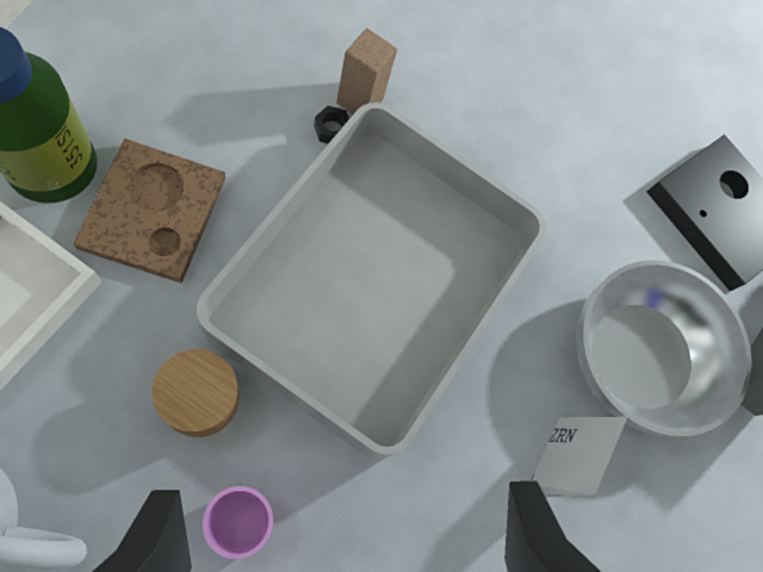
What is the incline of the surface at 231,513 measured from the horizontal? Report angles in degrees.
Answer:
Around 0 degrees
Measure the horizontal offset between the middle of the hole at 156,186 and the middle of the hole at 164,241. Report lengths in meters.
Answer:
Around 0.032 meters
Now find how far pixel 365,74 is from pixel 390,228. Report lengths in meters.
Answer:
Around 0.085 meters
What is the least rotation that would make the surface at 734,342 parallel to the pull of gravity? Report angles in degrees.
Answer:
Around 7 degrees
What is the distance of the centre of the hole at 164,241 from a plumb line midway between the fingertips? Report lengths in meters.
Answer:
Around 0.159 meters
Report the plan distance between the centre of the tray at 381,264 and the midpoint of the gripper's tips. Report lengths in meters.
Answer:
Around 0.128 meters
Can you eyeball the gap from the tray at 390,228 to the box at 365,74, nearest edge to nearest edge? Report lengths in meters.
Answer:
Around 0.006 meters
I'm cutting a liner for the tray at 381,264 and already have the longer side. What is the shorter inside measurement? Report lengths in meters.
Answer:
Around 0.117 meters
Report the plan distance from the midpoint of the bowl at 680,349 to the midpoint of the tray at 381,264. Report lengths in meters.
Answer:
Around 0.159 meters
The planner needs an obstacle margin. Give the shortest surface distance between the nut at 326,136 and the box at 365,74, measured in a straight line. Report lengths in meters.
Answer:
Around 0.005 meters
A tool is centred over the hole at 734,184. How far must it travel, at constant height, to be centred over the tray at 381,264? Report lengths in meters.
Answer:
Around 0.233 meters
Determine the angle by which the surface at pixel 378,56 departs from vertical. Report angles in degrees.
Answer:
Around 89 degrees
